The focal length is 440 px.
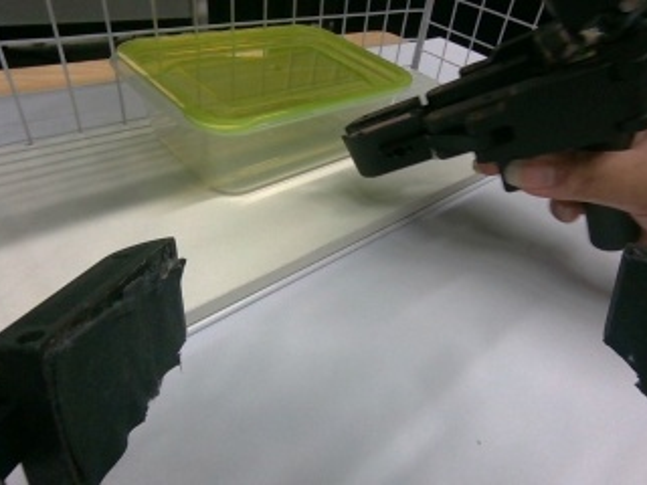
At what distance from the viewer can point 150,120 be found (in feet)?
0.897

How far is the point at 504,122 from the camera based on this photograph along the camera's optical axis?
16.2 centimetres

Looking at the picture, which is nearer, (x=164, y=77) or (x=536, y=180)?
(x=536, y=180)

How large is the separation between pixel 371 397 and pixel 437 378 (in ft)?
0.103

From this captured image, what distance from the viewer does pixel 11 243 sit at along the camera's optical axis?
0.628ft

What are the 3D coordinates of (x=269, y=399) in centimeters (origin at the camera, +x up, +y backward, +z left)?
(-6.0, -16.9, 2.0)

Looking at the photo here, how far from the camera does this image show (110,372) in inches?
2.68

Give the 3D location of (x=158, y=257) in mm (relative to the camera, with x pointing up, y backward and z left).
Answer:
(-3, -85, 31)

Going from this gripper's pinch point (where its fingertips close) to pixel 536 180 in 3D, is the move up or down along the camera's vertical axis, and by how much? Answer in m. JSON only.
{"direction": "up", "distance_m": 0.033}

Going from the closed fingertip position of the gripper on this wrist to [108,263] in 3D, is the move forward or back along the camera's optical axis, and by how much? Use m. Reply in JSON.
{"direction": "back", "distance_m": 0.031}

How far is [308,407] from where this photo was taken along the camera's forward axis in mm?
169

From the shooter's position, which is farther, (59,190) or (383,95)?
(383,95)

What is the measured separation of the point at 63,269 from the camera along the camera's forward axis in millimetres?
184

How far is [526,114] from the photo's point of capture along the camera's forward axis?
0.522ft

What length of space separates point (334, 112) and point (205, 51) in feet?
0.326

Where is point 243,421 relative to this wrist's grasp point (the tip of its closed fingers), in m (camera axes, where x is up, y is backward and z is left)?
(-0.059, -0.050, 0.047)

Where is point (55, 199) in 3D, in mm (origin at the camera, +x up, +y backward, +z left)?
(21, -216, 127)

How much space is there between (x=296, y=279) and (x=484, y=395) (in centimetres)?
10.0

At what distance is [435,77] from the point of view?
459mm

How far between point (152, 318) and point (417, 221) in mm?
207

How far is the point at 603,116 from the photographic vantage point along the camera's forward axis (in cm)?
15.2

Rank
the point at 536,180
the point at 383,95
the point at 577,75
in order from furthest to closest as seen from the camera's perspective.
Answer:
1. the point at 383,95
2. the point at 536,180
3. the point at 577,75

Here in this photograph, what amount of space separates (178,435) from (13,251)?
106 millimetres

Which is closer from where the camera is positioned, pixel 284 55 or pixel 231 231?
pixel 231 231

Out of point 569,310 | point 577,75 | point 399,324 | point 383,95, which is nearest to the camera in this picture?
point 577,75

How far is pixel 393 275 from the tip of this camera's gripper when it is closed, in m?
0.118

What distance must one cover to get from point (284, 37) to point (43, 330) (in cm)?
28.9
